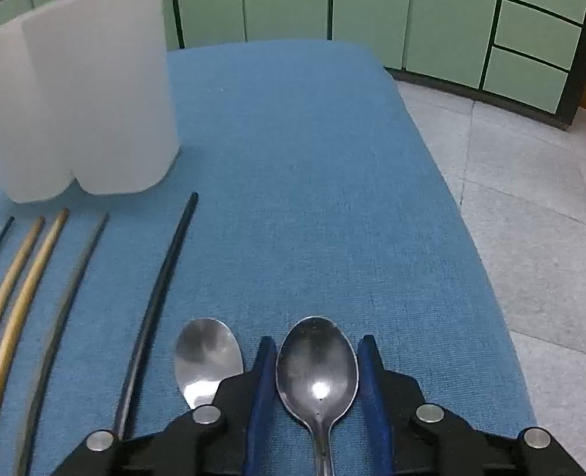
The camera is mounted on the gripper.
Is the surface at [48, 227] set back farther from the camera than the surface at [462, 159]? Write 1 for yes and 0 for no. 0
How much depth separates the surface at [227, 317] from the surface at [55, 266]? Roughly 0.023 metres
Does the surface at [268, 189] lie beyond 0.09 metres of the camera? Write 1 for yes and 0 for no. 1
which is deeper the surface at [279, 117] or the surface at [294, 229] The surface at [279, 117]
What's the distance between the surface at [227, 317] and the surface at [48, 227]? Roughly 0.140 metres
Estimate the true distance between the surface at [462, 159] and the surface at [55, 266]. Roughly 1.192 metres
